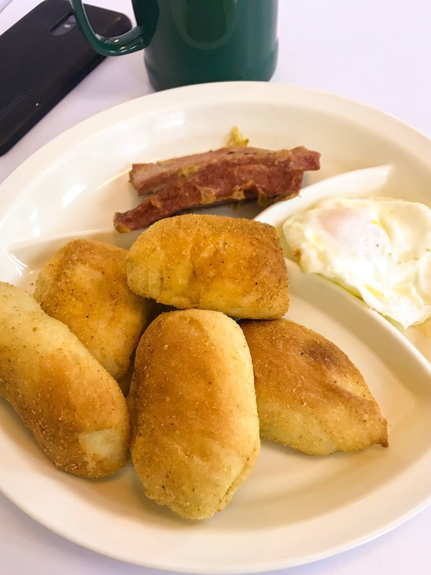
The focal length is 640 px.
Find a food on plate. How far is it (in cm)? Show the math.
Pixel: (194, 412)
Edges: (194, 310), (194, 519)
Apparent span = 519 − 310 = 209 px
Real span ≈ 8.7 cm
Depth = focal length × real span ÷ apparent span = 640 × 8.7 ÷ 209 = 26.6 cm
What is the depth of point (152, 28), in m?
0.367
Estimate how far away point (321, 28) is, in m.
0.474
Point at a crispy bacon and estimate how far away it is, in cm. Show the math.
Pixel: (215, 182)
Edges: (115, 214), (319, 157)
Apparent span = √((319 − 115)² + (214 − 157)²) = 212 px
Real span ≈ 12.0 cm
Depth = focal length × real span ÷ apparent span = 640 × 12.0 ÷ 212 = 36.2 cm
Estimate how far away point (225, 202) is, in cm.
37.4
